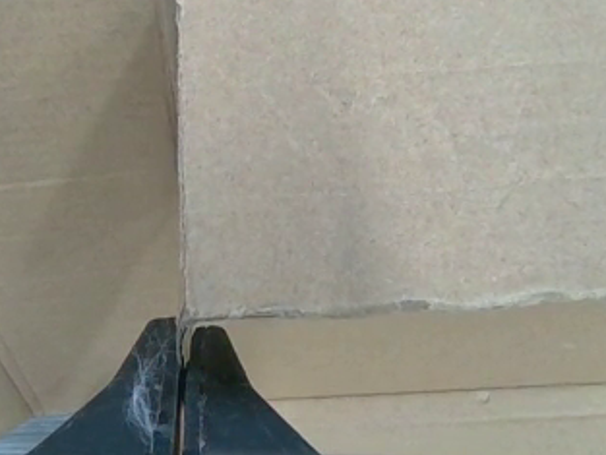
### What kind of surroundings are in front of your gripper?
Plain brown cardboard surfaces

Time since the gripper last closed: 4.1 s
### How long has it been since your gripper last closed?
It has been 4.1 s since my gripper last closed.

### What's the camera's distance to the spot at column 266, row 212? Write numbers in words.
one hundred eleven millimetres

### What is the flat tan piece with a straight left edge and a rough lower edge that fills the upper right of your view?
It is a piece of cardboard, which looks like a flap.

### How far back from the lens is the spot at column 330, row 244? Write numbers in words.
one hundred ten millimetres

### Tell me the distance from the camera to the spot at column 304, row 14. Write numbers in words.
one hundred twenty-six millimetres

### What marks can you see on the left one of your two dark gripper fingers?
It has pale, wispy scratch-like marks on it.

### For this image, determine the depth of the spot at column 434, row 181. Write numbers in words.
one hundred fifteen millimetres

